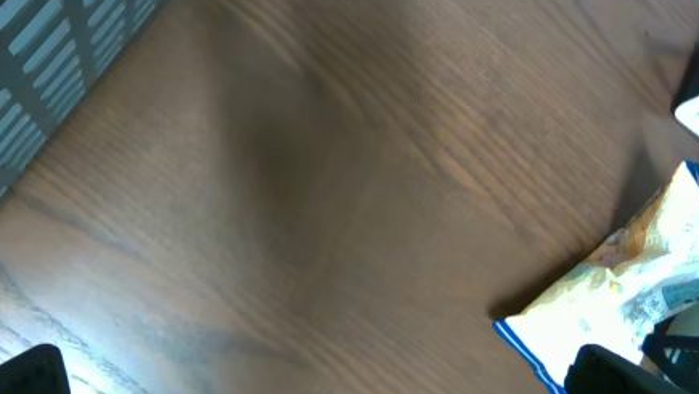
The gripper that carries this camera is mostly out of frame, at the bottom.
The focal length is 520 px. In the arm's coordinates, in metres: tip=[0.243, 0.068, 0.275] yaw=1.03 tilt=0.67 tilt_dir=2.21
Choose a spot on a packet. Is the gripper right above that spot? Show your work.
Packet: at (664, 264)
Spot straight below the gripper: (192, 297)
Error right in the image ≈ 0.341 m
Error up in the image ≈ 0.028 m
Image right, in the arm's axes = (cos(yaw), sin(yaw)) = (cos(1.03), sin(1.03)) = (0.515, 0.857)
Image up, in the arm's axes = (-sin(yaw), cos(yaw)) = (-0.857, 0.515)
Move = error right × image right + error up × image up = 0.341 × (0.515, 0.857) + 0.028 × (-0.857, 0.515) = (0.152, 0.307) m
Target = tip + move = (0.243, 0.068) + (0.152, 0.307) = (0.395, 0.375) m
Distance to move = √(0.152² + 0.307²) = 0.343 m
Lined up (within 0.02 m)? 0.343 ≥ 0.02, so no
